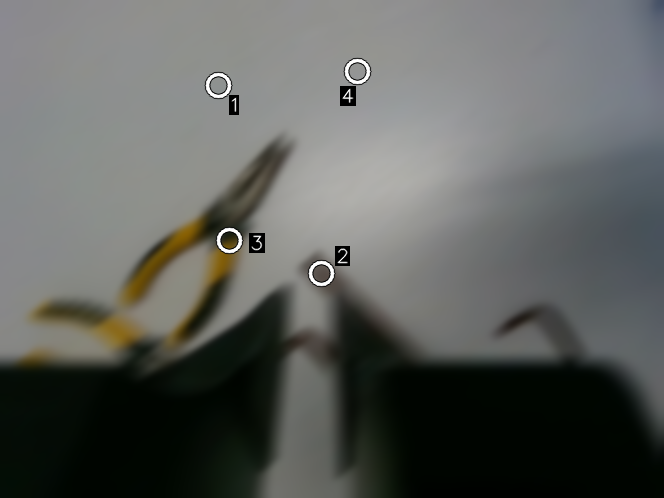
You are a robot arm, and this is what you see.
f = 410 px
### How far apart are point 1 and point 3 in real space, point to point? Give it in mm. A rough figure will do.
118

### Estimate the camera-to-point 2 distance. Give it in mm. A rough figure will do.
280

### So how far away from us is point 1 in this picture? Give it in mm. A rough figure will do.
302

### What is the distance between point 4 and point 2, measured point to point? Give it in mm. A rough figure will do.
148

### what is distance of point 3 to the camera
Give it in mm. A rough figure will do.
285

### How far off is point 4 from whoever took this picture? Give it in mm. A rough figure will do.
292

